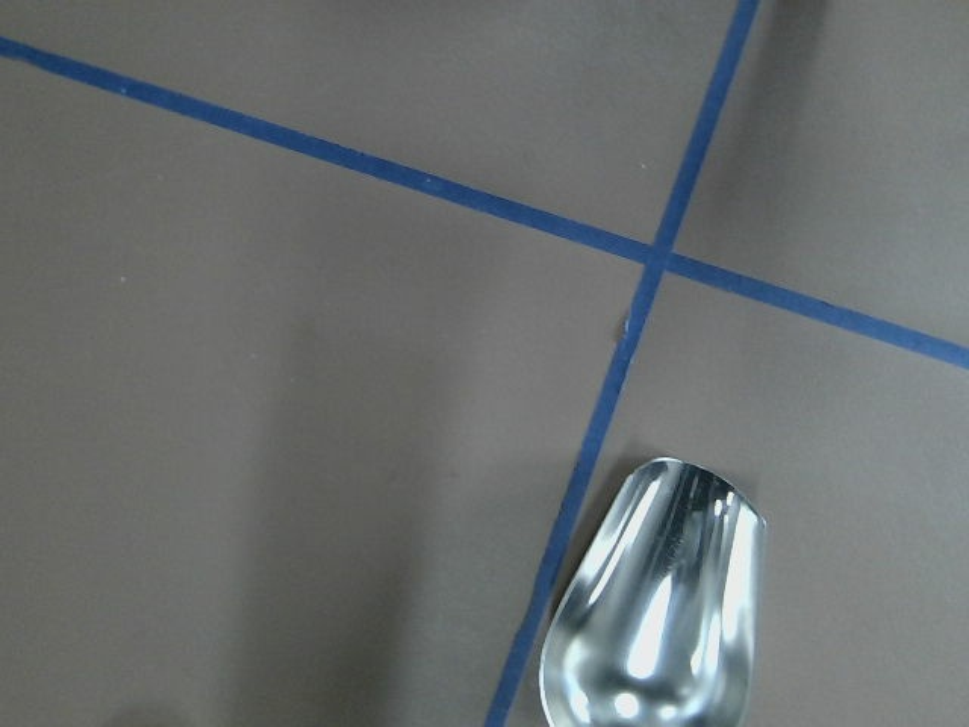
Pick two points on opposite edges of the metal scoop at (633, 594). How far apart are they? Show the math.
Actual size ≈ 9.4 cm
Edge pixels: (566, 589), (756, 604)
Size in pixels = sqrt((756 - 566)^2 + (604 - 589)^2) = 191 px
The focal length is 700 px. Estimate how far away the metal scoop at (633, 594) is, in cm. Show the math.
Distance from the camera = focal length * actual size / size in pixels = 700 * 9.4 / 191 = 34.5 cm
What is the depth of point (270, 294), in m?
0.36
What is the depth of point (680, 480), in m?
0.35
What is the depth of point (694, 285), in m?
0.35
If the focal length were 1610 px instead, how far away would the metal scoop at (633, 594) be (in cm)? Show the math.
Distance from the camera = focal length * actual size / size in pixels = 1610 * 9.4 / 191 = 79.2 cm
